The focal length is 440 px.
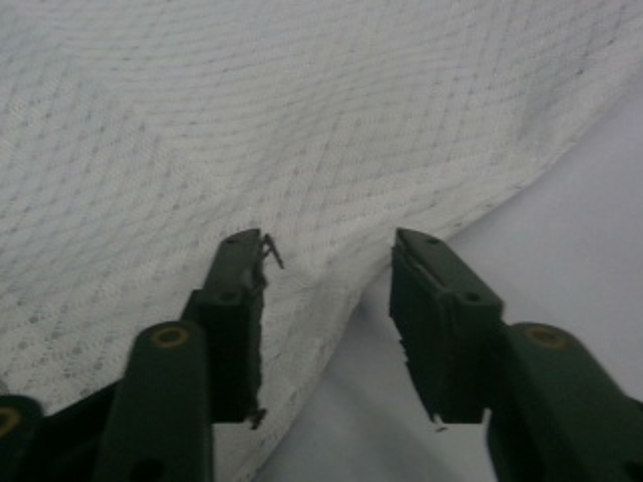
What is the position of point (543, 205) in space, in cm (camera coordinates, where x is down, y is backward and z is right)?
(-1.1, -14.7, 7.2)

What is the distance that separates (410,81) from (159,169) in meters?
0.095

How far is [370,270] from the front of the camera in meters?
0.116

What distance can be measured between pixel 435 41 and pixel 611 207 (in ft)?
0.283

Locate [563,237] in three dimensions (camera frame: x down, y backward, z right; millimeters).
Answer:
(-1, -144, 77)

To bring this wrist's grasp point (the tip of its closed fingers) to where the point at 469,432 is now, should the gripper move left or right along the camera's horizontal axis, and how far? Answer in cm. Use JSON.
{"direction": "right", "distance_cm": 4.0}

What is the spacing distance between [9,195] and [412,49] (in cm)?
15.2

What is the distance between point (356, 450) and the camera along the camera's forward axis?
11.8 cm

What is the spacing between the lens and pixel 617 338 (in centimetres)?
13.6

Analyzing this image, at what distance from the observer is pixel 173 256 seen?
119mm

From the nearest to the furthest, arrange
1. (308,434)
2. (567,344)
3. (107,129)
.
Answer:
(567,344), (308,434), (107,129)

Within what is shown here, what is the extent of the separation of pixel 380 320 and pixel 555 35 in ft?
0.438

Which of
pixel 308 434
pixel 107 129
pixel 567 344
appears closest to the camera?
pixel 567 344

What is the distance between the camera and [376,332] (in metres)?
0.119

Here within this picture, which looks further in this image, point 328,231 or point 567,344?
point 328,231

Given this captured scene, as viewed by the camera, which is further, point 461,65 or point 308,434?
point 461,65

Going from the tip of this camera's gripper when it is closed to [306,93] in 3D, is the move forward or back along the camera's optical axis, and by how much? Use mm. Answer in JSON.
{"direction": "forward", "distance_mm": 45}

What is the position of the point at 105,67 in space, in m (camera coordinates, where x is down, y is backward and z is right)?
(-0.064, -0.153, -0.079)

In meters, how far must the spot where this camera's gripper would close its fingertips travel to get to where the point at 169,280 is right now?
0.042

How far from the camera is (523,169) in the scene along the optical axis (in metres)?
0.144

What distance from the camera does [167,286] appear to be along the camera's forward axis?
11.4cm

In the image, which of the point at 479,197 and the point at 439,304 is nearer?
the point at 439,304

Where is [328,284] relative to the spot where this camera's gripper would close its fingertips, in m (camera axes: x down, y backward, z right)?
(0.003, -0.002, 0.001)

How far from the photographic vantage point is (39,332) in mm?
102

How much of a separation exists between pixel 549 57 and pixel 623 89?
0.093 feet

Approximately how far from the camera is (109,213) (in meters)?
0.136

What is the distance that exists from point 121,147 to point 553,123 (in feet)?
0.488
